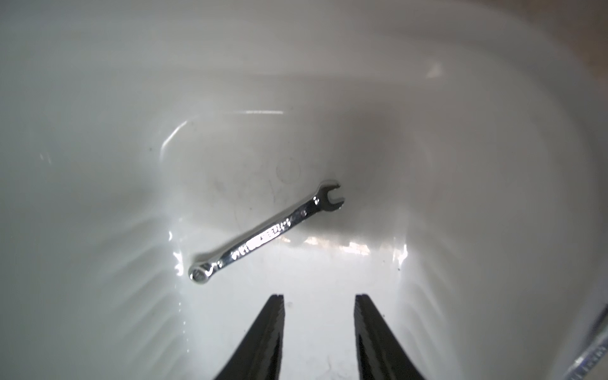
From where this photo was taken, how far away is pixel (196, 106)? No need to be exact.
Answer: 9 centimetres or so.
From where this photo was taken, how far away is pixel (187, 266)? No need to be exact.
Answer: 12 centimetres or so.
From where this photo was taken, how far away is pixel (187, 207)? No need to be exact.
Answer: 11 centimetres or so.
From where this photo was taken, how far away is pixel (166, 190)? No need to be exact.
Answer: 11 centimetres or so.
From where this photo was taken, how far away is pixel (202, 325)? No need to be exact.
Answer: 13 centimetres or so.
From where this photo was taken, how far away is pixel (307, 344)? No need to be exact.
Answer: 14 centimetres or so.
